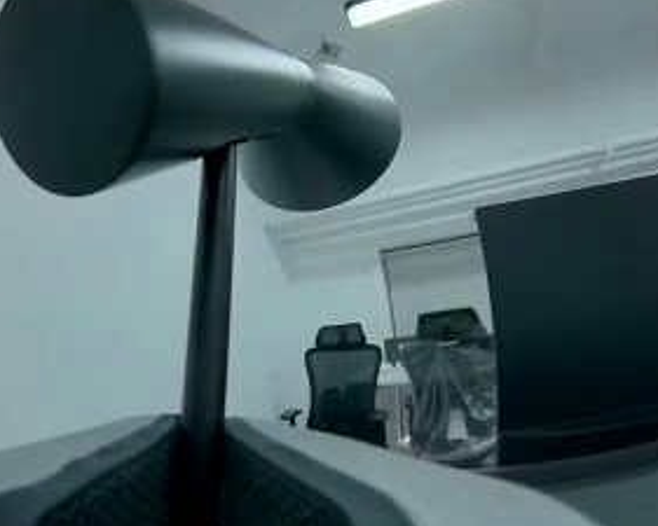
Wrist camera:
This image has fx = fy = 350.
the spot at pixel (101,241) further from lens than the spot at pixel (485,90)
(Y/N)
N
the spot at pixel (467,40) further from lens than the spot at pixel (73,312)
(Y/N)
Y
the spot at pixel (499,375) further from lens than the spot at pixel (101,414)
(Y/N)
N
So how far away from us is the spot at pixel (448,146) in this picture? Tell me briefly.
Maybe 321.1 cm.
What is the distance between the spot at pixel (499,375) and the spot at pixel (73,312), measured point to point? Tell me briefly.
Approximately 118.7 cm.
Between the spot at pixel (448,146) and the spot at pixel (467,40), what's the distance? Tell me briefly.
approx 101.3 cm
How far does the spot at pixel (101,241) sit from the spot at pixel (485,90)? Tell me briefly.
Estimated: 342.8 cm.
